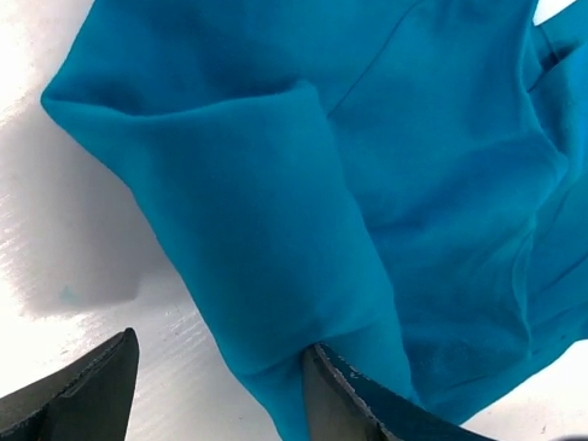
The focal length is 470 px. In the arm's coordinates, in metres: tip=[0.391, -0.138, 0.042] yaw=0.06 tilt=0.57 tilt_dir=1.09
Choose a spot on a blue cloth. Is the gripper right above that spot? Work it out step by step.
Blue cloth: at (382, 178)
Going straight down, the gripper lands at: (218, 345)
Offset right in the picture: about 0.067 m
Offset up in the picture: about 0.046 m
Picture right, in the arm's axes = (cos(yaw), sin(yaw)) = (cos(0.06), sin(0.06)) = (0.998, 0.060)
Picture up, in the arm's axes = (-sin(yaw), cos(yaw)) = (-0.060, 0.998)
Move = offset right * picture right + offset up * picture up = 0.067 * (0.998, 0.060) + 0.046 * (-0.060, 0.998) = (0.064, 0.050) m
Goal = tip + move = (0.391, -0.138) + (0.064, 0.050) = (0.455, -0.088) m
Length of the move = sqrt(0.064^2 + 0.050^2) = 0.081 m
Lined up (within 0.02 m)? 0.081 >= 0.02, so no
